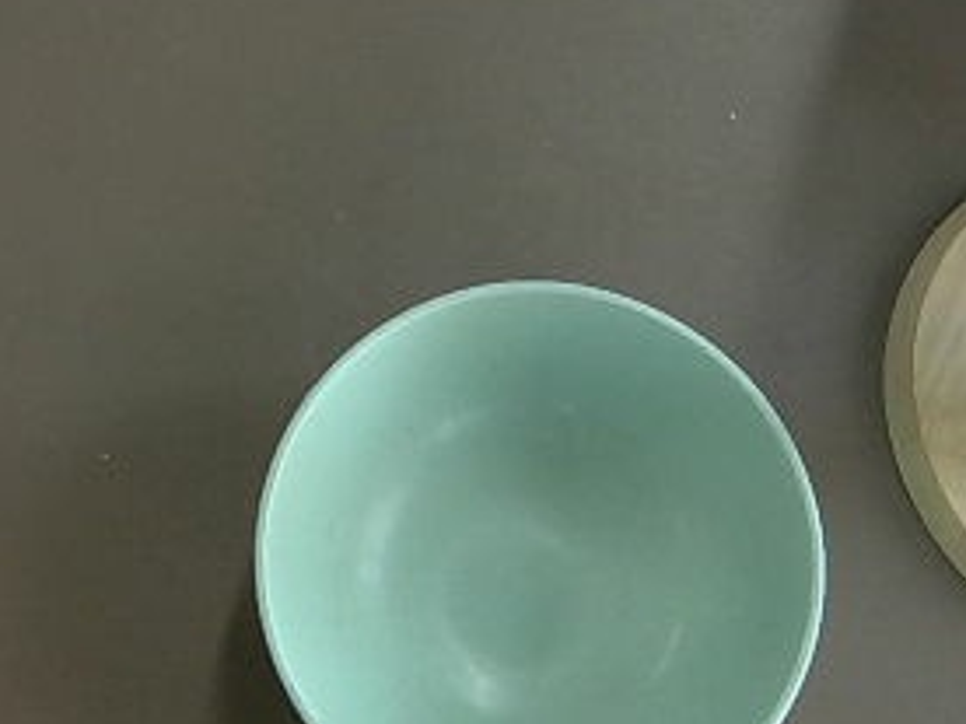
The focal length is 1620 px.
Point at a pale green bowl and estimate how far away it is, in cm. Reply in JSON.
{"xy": [540, 550], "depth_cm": 42.7}
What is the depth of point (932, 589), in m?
0.437
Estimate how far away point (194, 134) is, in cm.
47.9
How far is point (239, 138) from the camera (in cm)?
47.8
